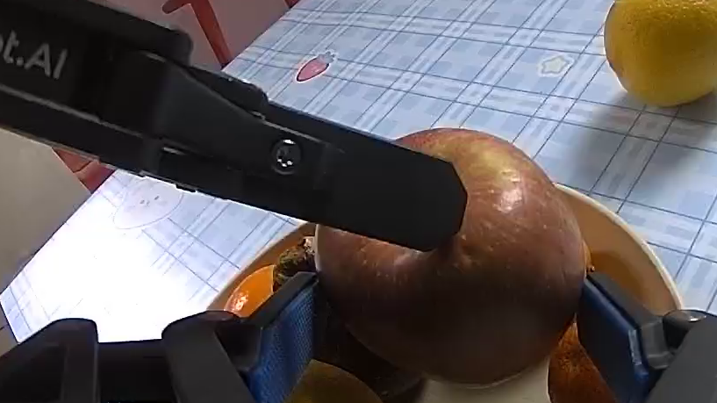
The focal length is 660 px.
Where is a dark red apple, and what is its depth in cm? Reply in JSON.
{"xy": [474, 310], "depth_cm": 12.9}
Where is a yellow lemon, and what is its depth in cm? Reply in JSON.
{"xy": [673, 32], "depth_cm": 25.5}
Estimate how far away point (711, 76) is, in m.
0.26
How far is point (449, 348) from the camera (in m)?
0.13
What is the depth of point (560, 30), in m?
0.37
